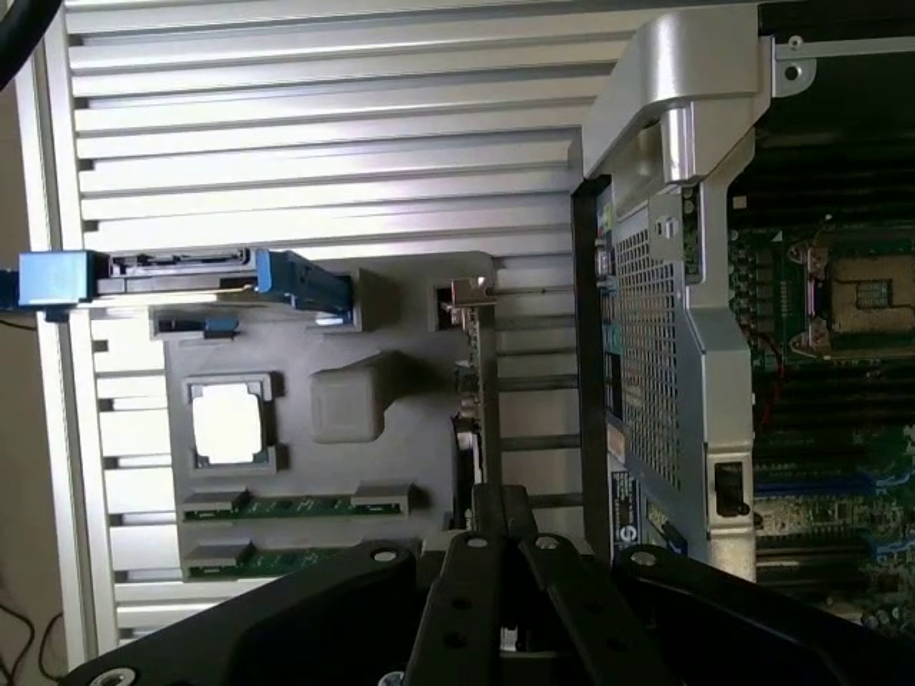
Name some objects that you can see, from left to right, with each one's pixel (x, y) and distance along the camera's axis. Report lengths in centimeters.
1. gray plastic block: [206, 555]; 35.6 cm
2. gray plastic block: [226, 500]; 34.9 cm
3. gray plastic block: [349, 403]; 22.5 cm
4. gray plastic block: [366, 493]; 35.4 cm
5. metal computer chassis: [595, 317]; 34.7 cm
6. green motherboard: [822, 276]; 33.8 cm

